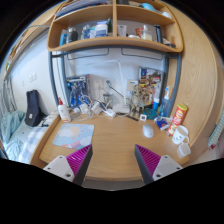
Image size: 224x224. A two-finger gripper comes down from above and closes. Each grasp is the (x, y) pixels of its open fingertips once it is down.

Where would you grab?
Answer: [[142, 132], [154, 131]]

